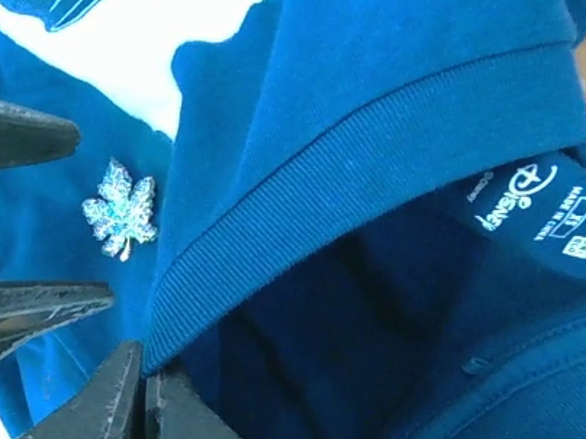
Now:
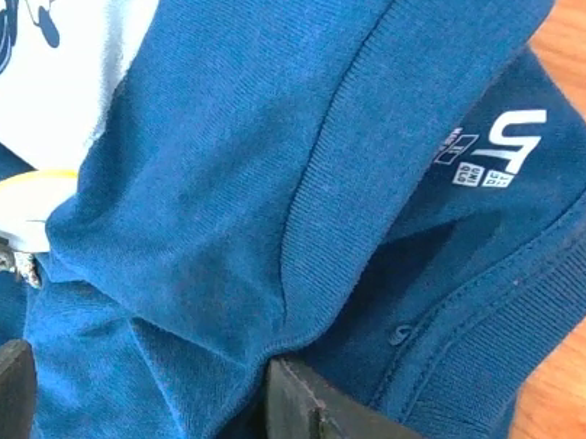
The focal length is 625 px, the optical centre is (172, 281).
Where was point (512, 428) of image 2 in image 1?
out of view
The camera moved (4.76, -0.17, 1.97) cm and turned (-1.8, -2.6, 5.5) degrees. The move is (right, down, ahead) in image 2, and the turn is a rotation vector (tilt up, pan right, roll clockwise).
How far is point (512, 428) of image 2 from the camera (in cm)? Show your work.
Same point in image 1: out of view, so can't triangulate
Depth: about 15.7 cm
